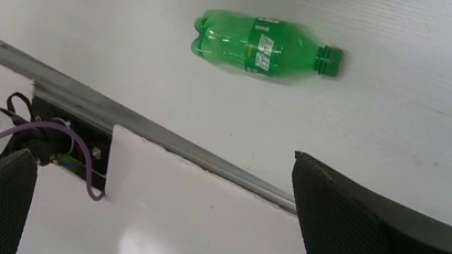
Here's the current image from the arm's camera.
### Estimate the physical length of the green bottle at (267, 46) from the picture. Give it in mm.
153 mm

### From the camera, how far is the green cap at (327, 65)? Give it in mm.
444 mm

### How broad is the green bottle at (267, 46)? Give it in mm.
58 mm

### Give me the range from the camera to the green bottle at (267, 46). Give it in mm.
444 mm

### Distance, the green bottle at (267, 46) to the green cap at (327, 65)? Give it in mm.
64 mm

